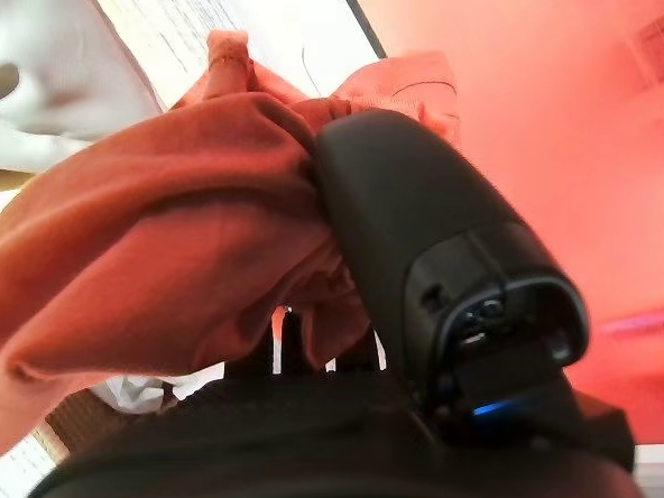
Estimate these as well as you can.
1. Do you see a bunched orange cloth anywhere? Return JSON.
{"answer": true}
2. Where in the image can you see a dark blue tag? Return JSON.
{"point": null}
